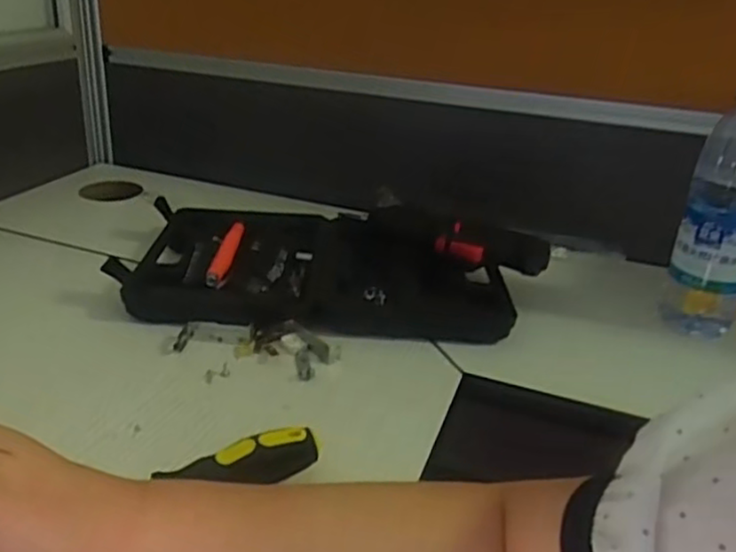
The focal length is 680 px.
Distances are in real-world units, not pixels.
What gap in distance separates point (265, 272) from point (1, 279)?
0.836 feet

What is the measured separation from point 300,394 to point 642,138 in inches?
17.94

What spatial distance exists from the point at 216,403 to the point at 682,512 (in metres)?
0.32

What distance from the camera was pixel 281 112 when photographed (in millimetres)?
859

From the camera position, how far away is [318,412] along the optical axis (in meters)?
0.50

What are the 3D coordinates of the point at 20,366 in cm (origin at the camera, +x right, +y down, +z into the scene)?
(-27.9, 7.3, 53.3)

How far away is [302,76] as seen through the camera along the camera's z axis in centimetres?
80.5

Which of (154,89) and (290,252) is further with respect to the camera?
(154,89)

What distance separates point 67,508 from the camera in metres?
0.23

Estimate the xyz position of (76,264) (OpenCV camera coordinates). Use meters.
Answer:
(-0.292, -0.011, 0.668)

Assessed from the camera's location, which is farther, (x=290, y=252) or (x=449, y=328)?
(x=290, y=252)

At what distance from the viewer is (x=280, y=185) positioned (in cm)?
99.3

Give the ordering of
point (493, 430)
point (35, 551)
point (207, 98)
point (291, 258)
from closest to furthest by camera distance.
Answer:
point (35, 551) < point (493, 430) < point (291, 258) < point (207, 98)

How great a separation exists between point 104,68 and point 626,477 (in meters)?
0.85

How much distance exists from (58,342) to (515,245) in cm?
40.2

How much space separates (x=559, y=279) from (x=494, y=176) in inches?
6.23

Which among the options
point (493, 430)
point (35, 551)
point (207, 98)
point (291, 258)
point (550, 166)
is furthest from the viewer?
point (207, 98)

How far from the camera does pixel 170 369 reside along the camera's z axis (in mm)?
526

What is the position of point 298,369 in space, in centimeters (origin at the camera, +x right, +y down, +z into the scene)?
(-5.5, 7.3, 53.4)

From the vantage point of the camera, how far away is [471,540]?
327 mm

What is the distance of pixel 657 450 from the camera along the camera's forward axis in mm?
295

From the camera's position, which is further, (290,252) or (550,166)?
(550,166)

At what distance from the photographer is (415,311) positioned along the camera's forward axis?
0.60m
